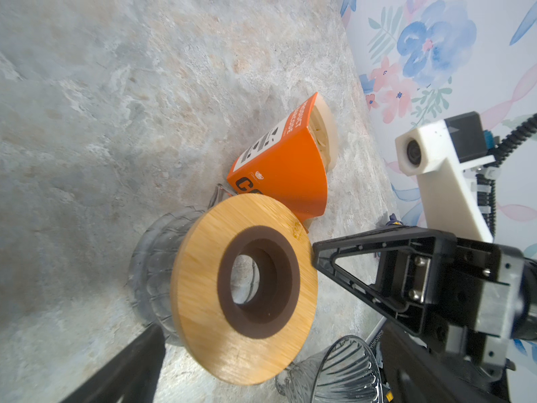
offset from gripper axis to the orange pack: 0.8 cm to the right; 2.2 cm up.
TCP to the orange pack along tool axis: 14.4 cm.
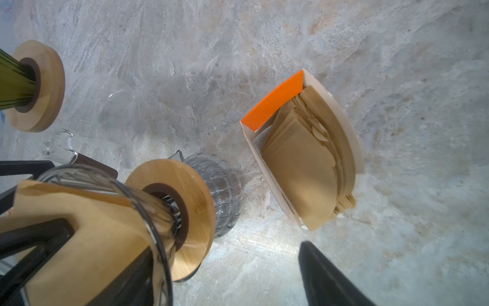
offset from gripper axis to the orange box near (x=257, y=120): 2.0 cm to the right; 5.1 cm up.
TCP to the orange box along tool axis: 6.0 cm.
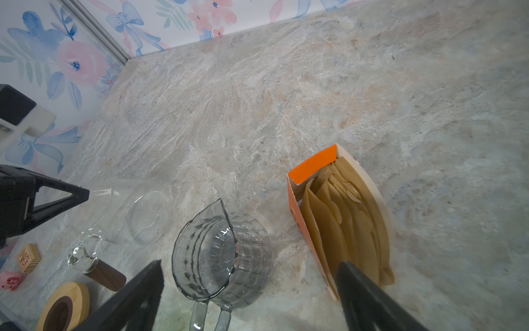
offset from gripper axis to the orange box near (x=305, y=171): 5.3 cm to the right; 0.6 cm up.
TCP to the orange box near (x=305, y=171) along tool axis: 8.8 cm.
